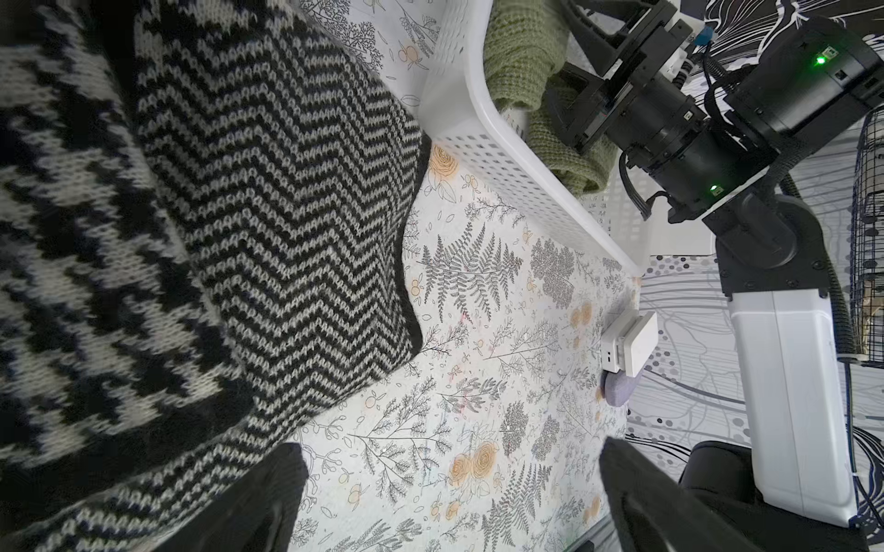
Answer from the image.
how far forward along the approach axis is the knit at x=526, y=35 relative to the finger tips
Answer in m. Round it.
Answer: ~0.24 m.
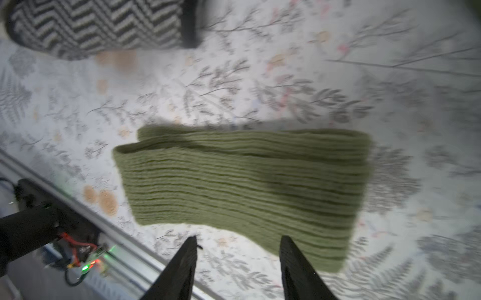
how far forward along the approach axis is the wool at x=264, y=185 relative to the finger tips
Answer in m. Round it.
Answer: ~0.06 m.
